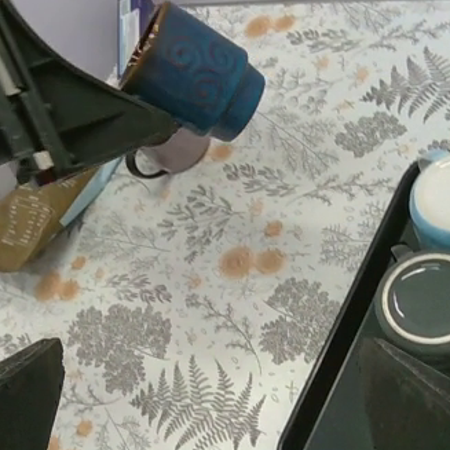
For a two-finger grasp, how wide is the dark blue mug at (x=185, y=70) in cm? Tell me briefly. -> 5.8cm, roughly.
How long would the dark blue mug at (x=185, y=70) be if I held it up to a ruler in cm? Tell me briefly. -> around 8.2cm
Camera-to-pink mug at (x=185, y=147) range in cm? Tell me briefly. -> Depth: 65.4cm.
